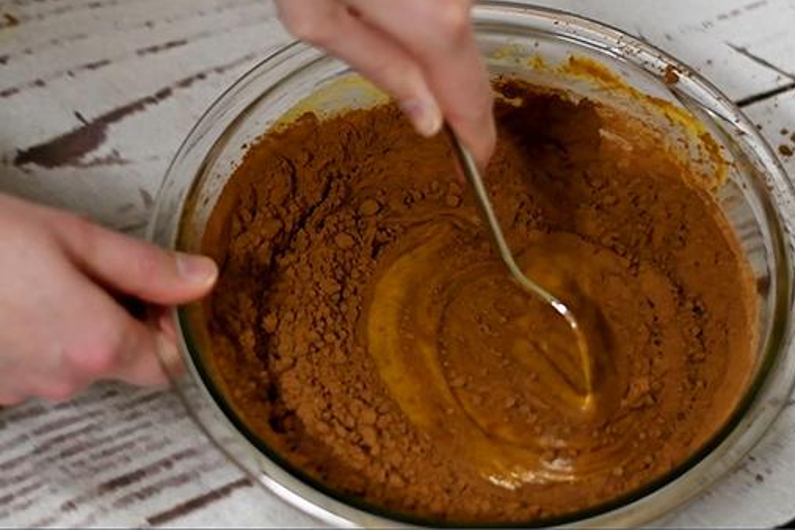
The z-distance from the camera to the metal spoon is 590 millimetres.
